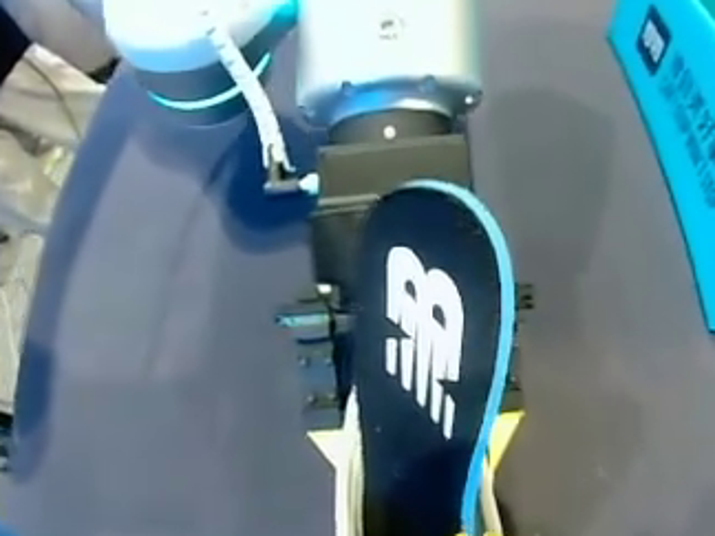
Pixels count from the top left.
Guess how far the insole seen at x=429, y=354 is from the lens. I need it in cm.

12.9 centimetres or so.

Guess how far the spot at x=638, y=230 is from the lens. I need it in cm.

31.5 centimetres or so.

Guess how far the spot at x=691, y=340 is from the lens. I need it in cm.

26.8 centimetres or so.

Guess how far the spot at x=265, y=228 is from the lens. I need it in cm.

38.4 centimetres or so.

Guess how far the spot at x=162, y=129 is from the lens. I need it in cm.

48.8 centimetres or so.

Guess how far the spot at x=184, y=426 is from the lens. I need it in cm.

32.4 centimetres or so.

